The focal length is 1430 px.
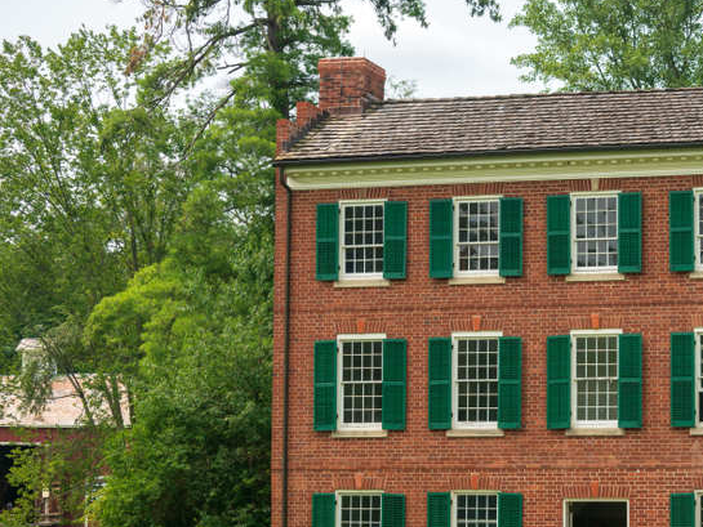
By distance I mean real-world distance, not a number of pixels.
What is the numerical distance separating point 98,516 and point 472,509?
1366cm

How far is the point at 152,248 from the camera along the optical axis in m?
49.5

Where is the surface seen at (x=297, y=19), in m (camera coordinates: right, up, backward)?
(-1.58, 7.11, -41.86)

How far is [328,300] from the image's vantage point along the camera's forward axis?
29419mm

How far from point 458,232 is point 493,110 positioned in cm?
347

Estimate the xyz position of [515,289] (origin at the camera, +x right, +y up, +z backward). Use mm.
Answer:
(3262, -515, -28391)

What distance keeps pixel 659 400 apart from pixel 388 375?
5.43m

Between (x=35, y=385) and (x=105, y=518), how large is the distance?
11499mm

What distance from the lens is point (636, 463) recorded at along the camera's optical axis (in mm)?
27223

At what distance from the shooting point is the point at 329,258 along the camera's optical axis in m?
29.4

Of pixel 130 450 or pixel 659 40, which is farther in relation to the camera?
pixel 659 40

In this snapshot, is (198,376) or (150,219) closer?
(198,376)

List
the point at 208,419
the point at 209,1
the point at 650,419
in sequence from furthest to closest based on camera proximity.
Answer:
the point at 209,1 > the point at 208,419 > the point at 650,419

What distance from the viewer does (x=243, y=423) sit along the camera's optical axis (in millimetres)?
36175

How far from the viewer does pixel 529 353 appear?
92.4 feet

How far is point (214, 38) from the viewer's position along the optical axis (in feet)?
142

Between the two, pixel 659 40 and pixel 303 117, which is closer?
pixel 303 117

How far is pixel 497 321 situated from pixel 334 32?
16043mm

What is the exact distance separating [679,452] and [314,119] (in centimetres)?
1082

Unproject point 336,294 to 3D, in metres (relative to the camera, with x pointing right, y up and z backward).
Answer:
(-0.31, -0.63, -29.39)

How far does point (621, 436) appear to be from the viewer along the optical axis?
2739 cm

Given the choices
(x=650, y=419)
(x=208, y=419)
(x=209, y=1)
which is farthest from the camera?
(x=209, y=1)

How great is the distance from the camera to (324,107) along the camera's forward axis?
32.1m
